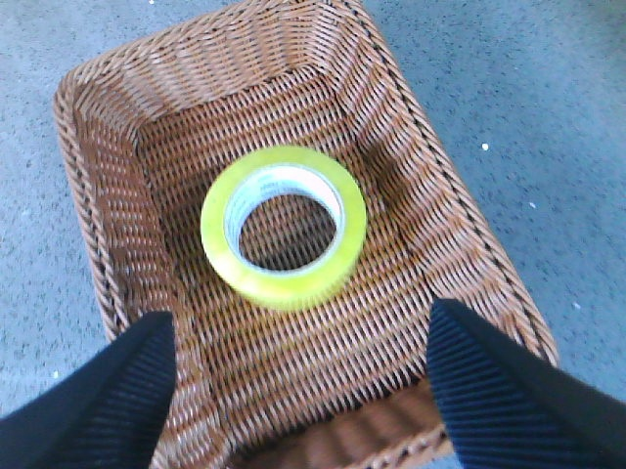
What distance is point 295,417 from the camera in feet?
1.062

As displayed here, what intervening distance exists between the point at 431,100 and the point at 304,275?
0.208m

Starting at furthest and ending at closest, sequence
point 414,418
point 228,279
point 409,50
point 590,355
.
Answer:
1. point 409,50
2. point 590,355
3. point 228,279
4. point 414,418

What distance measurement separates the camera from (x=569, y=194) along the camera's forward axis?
15.03 inches

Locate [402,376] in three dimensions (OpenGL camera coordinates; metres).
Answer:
(0.061, -0.112, -0.330)

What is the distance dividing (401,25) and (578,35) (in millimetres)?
158

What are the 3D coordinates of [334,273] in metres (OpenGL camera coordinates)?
(0.013, -0.039, -0.309)

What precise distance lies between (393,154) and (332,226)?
0.072 m

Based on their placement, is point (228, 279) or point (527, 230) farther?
point (527, 230)

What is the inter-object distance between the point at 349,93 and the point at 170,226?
0.177 m

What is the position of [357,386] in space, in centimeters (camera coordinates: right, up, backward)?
(3.0, -11.9, -32.9)

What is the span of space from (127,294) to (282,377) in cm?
11.8

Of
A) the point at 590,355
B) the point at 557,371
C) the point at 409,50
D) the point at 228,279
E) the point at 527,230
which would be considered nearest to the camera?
the point at 557,371

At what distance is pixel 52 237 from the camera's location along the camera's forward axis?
0.390 m

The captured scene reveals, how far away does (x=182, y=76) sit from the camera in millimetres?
391

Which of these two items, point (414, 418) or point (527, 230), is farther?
point (527, 230)

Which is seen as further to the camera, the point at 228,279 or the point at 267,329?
the point at 267,329

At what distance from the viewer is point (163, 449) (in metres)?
0.276

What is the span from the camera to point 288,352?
0.341 metres

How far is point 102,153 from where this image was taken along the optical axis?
36.6cm

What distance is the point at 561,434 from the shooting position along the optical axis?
0.221 feet

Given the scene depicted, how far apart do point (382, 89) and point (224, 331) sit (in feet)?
0.690

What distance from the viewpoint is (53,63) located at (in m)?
0.451
